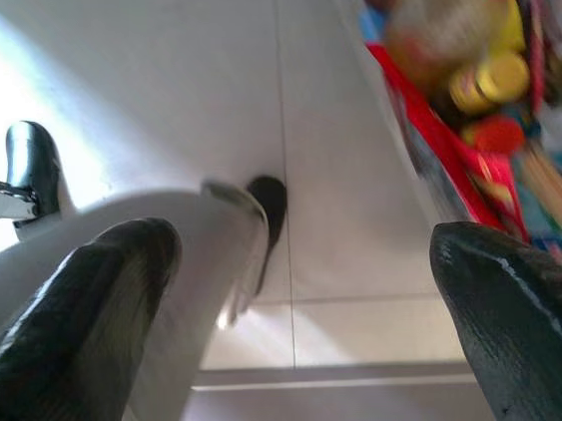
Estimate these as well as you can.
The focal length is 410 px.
Question: Are the camera and the point at 202,70 separated by more than 0.26m?
Answer: yes

Question: Which is closest to the camera between the point at 161,62 and the point at 481,333?
Answer: the point at 481,333

Question: Say which is more distant from the camera: the point at 162,274 or the point at 72,140.
Answer: the point at 72,140

